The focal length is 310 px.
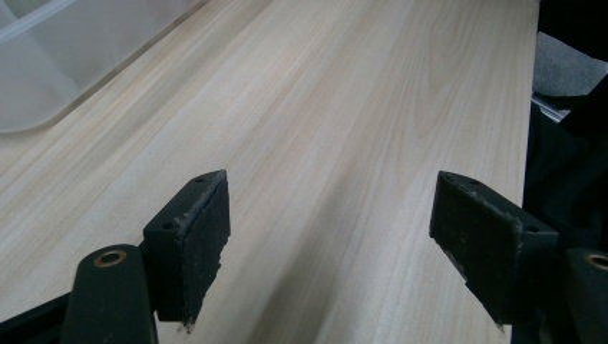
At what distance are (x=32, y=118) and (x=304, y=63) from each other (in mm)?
135

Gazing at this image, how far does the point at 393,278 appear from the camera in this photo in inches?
5.54

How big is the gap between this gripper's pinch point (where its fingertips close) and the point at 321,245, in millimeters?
38

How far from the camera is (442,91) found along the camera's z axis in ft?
0.667

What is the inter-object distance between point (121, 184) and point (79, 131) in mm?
34

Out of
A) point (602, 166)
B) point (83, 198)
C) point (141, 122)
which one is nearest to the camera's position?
point (83, 198)

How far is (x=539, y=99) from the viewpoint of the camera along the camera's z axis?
1321 millimetres

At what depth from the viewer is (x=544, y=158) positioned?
0.293m

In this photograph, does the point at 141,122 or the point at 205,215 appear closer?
the point at 205,215

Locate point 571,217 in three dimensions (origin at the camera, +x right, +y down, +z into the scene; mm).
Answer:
(226, 38, 261)

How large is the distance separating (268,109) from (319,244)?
7.7cm

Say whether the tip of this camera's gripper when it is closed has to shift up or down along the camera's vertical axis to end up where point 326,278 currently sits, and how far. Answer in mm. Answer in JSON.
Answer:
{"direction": "down", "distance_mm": 39}

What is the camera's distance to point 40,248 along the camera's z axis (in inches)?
4.62

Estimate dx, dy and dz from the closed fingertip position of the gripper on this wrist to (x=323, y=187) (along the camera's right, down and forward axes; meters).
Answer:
(0.000, 0.000, 0.041)

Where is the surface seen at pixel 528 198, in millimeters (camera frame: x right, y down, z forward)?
(201, 24, 277)

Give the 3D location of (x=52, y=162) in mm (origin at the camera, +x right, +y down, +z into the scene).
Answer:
(-108, -4, 132)

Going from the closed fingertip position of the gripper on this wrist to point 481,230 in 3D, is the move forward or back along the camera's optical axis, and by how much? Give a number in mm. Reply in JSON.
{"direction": "back", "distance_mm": 37}

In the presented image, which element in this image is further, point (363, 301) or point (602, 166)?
point (602, 166)

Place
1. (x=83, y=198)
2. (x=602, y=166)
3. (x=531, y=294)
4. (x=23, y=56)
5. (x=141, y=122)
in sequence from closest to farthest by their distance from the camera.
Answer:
(x=531, y=294), (x=23, y=56), (x=83, y=198), (x=141, y=122), (x=602, y=166)

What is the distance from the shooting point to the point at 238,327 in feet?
0.392

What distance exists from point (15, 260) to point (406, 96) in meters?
0.205

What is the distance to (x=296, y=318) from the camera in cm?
12.5

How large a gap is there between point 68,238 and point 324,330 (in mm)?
108

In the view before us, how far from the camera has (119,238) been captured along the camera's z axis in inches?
4.91

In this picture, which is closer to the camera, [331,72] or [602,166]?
[331,72]

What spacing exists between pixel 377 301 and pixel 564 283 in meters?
0.083

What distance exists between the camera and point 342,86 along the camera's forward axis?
18.7 cm
